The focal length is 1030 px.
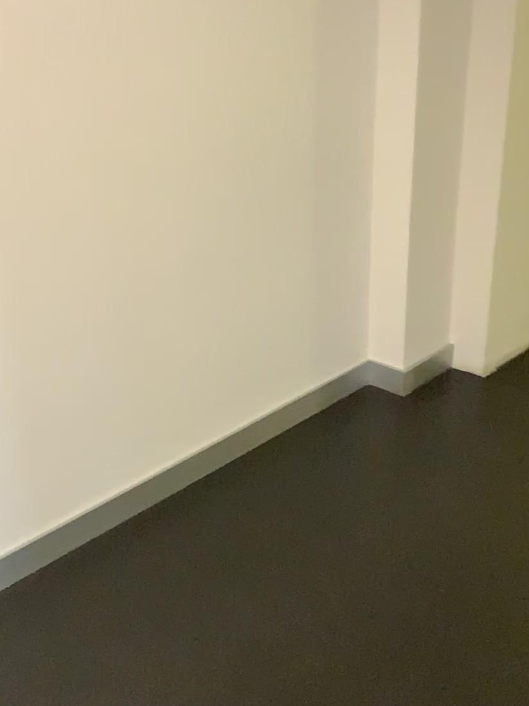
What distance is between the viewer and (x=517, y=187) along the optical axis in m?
3.00

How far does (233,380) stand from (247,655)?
2.69 feet

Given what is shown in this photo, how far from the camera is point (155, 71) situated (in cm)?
220

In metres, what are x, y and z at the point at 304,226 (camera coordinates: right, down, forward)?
(0.11, -0.33, 2.73)

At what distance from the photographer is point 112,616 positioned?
7.13ft

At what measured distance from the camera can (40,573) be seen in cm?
231

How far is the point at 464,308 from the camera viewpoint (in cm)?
306

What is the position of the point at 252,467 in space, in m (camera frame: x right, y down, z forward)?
(-0.03, 0.30, 2.72)

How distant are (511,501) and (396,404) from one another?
557 millimetres

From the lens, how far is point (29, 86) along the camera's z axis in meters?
1.98

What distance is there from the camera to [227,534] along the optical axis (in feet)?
8.01

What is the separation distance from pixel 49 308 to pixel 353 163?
3.25ft

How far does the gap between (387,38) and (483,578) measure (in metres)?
1.34

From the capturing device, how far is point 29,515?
2282 mm

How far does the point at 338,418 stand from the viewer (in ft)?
9.67

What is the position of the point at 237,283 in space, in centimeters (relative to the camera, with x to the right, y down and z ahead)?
(-7, -17, 259)
